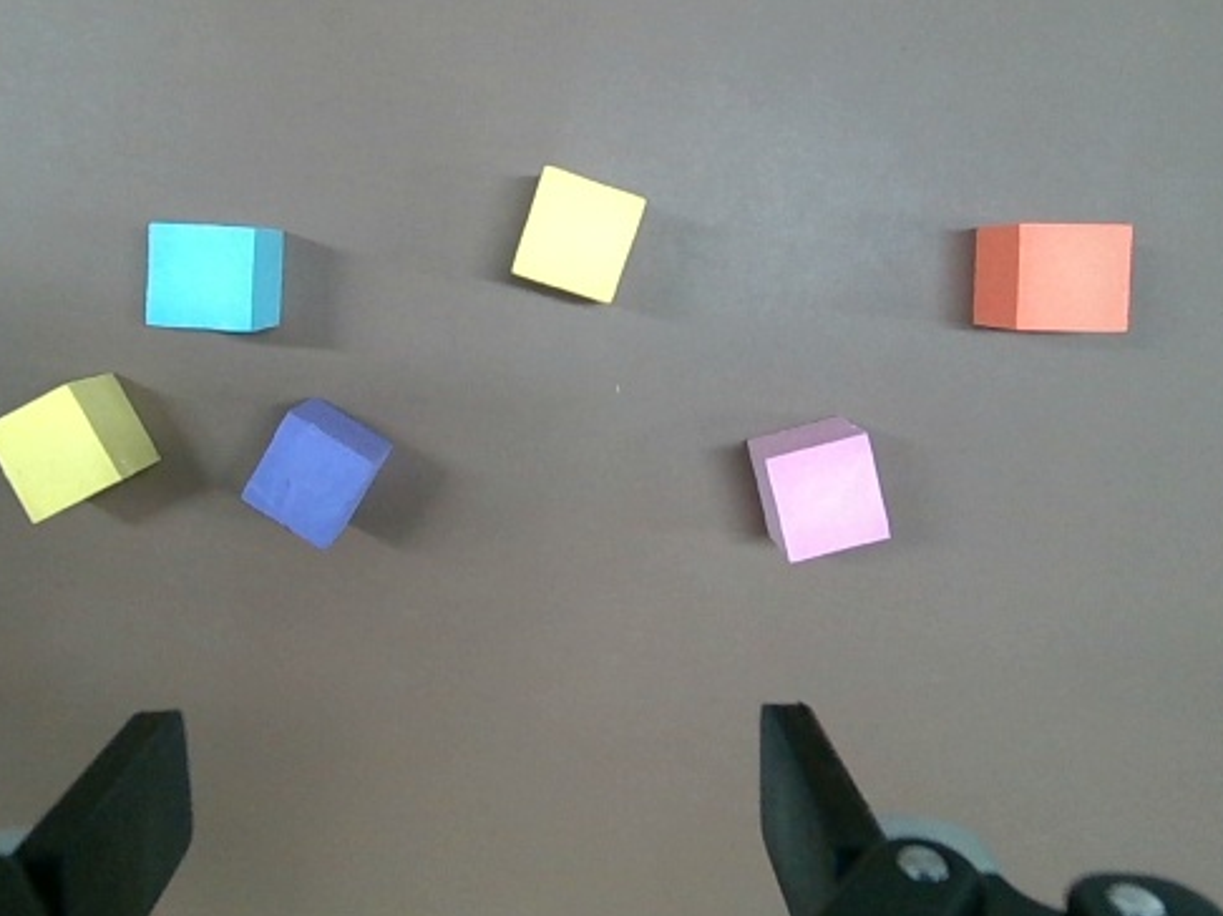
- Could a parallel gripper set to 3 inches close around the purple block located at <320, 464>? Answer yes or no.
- yes
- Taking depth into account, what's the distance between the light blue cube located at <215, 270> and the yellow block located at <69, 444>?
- Estimated: 5.2 inches.
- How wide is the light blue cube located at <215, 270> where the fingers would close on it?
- 3.0 inches, roughly.
